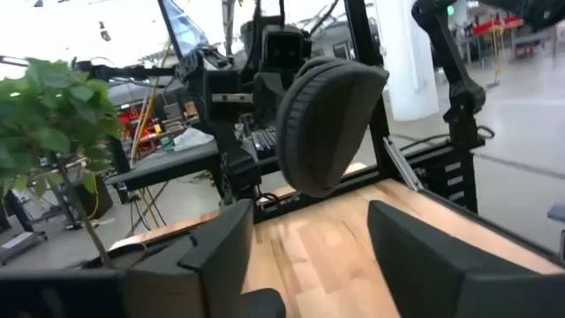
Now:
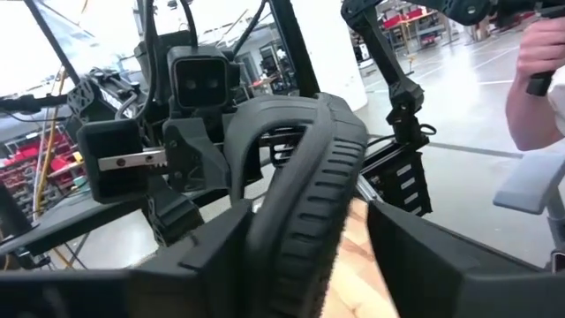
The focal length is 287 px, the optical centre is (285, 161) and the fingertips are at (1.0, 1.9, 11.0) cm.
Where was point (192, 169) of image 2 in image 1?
[268, 109]
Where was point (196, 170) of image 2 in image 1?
[270, 110]
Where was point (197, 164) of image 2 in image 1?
[271, 106]
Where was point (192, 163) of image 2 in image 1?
[268, 106]
